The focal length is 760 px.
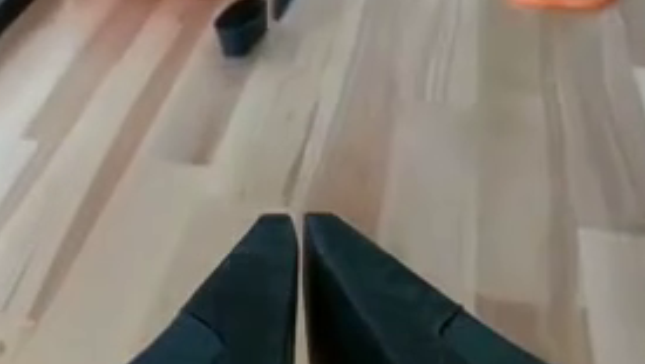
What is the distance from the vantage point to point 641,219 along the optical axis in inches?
14.53

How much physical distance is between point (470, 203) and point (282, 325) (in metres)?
0.31

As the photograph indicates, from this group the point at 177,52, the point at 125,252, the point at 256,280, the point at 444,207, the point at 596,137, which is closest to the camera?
the point at 256,280

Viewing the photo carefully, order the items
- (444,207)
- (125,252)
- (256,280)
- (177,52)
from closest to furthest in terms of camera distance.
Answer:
(256,280)
(125,252)
(444,207)
(177,52)

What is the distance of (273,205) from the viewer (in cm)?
37.4

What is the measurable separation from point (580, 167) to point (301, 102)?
0.15 m

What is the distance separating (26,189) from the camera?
1.251ft

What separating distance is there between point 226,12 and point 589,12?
9.45 inches

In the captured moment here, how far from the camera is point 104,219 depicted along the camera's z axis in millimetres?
365

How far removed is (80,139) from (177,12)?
0.15 metres

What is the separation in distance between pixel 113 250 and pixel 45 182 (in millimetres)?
67

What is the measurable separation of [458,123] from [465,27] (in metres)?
0.11

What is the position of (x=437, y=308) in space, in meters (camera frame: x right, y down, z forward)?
(0.011, 0.012, 0.078)

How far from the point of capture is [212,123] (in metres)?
0.42

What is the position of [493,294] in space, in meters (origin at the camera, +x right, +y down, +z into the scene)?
(0.070, 0.046, 0.334)

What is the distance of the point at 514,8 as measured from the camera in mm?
521

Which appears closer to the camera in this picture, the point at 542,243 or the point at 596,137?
the point at 542,243

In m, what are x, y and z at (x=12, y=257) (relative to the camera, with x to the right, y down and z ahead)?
(-0.145, 0.035, 0.345)

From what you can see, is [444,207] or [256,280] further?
[444,207]

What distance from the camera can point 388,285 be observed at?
0.08 meters

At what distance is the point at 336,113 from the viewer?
1.411 feet

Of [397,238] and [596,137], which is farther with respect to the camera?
[596,137]

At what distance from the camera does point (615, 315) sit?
326 mm
